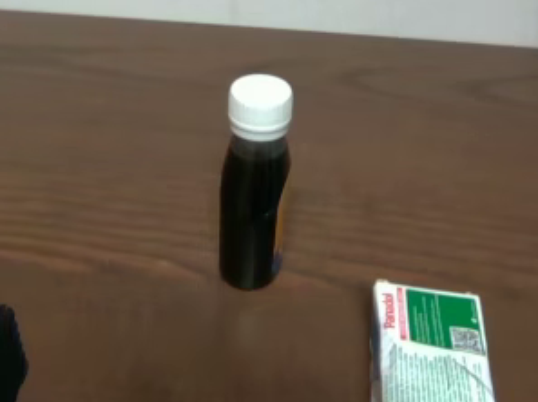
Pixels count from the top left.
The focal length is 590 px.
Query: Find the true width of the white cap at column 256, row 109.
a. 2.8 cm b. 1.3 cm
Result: a. 2.8 cm
